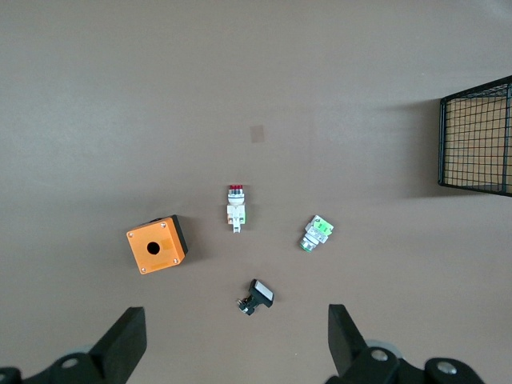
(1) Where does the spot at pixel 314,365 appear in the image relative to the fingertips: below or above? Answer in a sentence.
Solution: In the image, the spot at pixel 314,365 is below the fingertips.
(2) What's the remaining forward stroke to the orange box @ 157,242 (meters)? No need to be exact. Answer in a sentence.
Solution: The along-axis distance from the fingertips to the orange box @ 157,242 works out to 0.35 meters.
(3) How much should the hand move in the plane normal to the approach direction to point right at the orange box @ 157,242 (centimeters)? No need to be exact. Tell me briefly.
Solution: Shift 16 centimeters left and 5 centimeters down.
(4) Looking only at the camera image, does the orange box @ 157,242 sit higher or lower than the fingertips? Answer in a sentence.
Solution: The orange box @ 157,242 is higher in the camera image.
